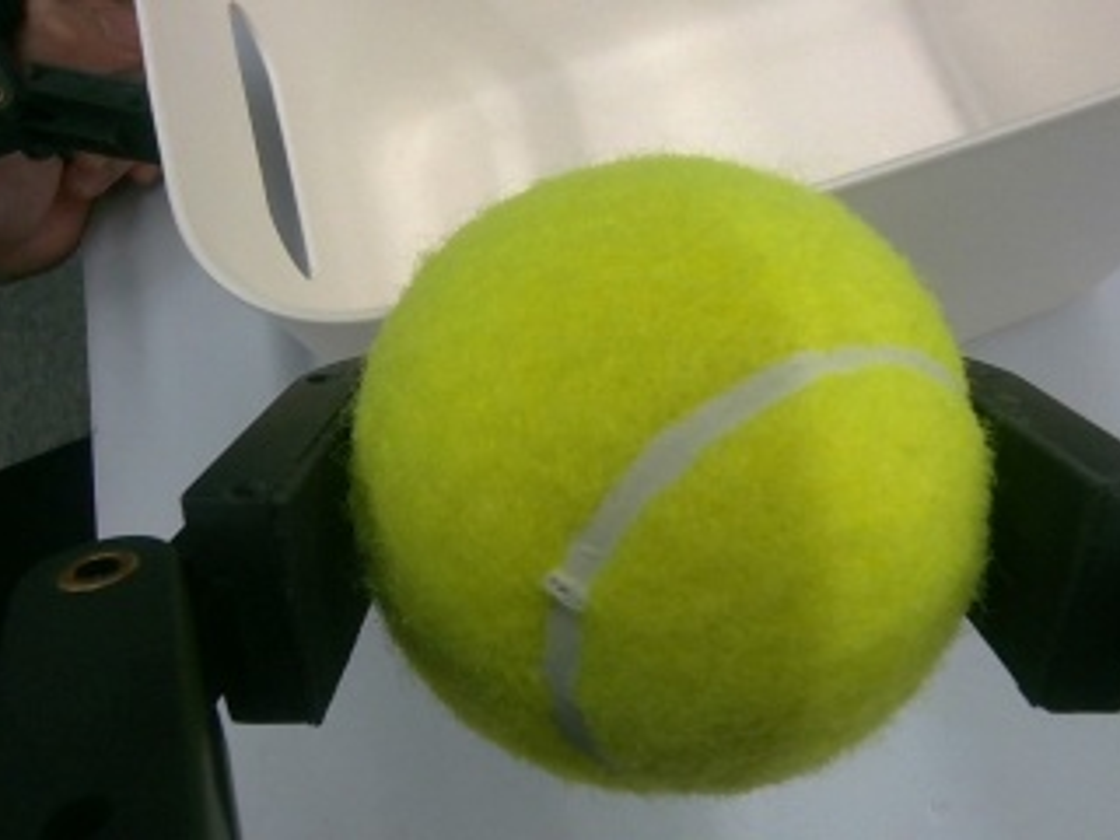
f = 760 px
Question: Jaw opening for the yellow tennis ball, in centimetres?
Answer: around 6.4 centimeters

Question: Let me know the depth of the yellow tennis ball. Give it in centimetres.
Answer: around 6.3 centimeters

